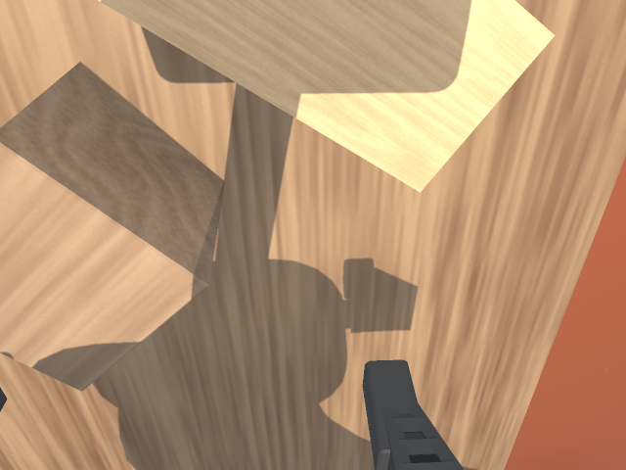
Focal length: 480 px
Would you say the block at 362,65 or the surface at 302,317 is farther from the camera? surface at 302,317
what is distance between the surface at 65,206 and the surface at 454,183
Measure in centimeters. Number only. 11.8
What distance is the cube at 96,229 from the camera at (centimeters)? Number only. 10.0
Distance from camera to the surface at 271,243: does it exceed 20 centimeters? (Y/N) N.
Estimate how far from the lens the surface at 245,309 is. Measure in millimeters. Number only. 186
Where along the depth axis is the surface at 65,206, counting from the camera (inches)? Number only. 3.8
